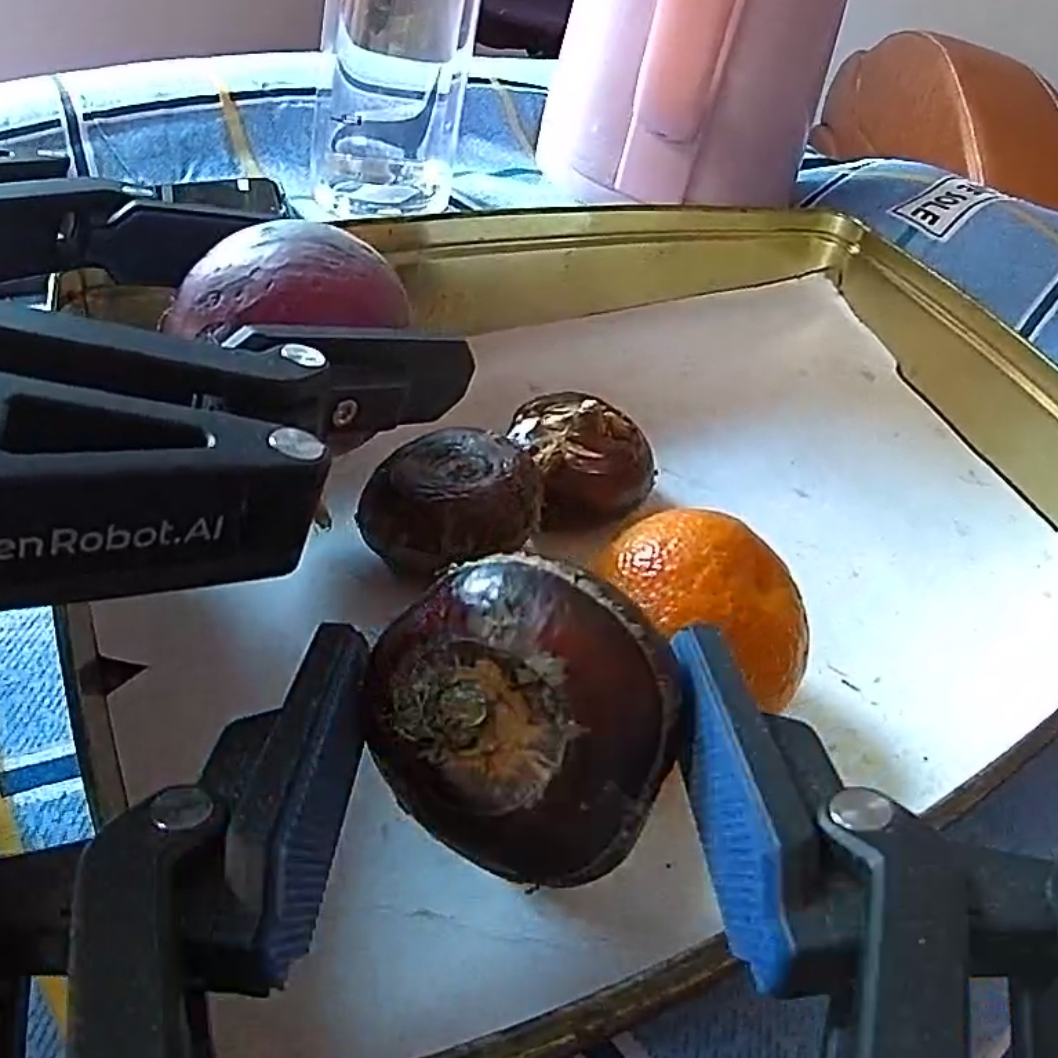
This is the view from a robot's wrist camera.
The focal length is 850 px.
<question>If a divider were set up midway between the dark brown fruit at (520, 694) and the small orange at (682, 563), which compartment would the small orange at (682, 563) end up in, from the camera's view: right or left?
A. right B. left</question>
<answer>A</answer>
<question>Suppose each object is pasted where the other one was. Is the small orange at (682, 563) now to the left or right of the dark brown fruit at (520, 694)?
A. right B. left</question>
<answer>B</answer>
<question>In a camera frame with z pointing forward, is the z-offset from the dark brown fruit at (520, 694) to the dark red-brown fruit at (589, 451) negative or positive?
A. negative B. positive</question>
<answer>B</answer>
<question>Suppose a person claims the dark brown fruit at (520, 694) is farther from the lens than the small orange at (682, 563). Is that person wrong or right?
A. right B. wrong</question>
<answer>B</answer>
